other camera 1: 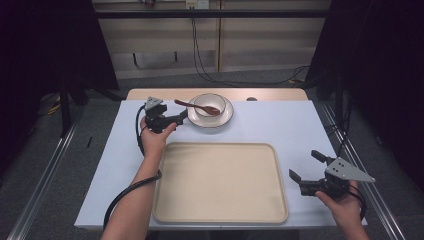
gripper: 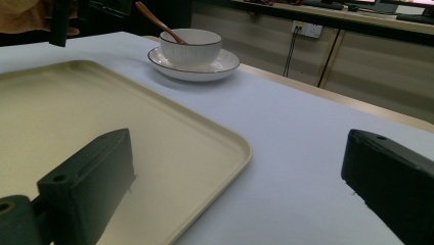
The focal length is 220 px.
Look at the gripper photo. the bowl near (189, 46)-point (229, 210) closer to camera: point (229, 210)
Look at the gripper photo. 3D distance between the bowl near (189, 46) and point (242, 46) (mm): 1326
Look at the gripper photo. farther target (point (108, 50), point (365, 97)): point (365, 97)
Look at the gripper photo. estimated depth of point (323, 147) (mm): 281
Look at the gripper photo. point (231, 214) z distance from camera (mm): 191
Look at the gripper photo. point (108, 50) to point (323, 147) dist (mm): 490
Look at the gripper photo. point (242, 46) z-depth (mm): 1600
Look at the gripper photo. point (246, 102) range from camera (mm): 362
